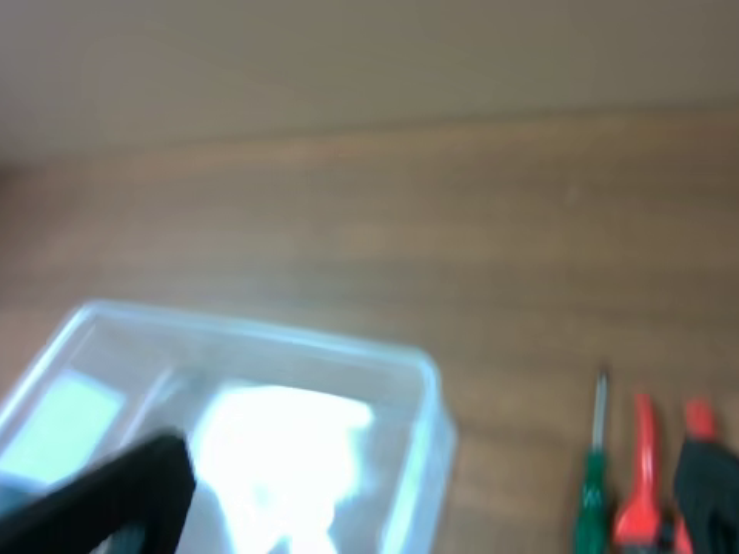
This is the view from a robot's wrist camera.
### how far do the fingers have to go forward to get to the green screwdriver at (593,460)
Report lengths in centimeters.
16.8

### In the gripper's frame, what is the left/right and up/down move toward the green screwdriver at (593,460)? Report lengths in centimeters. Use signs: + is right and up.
9.9, -16.8

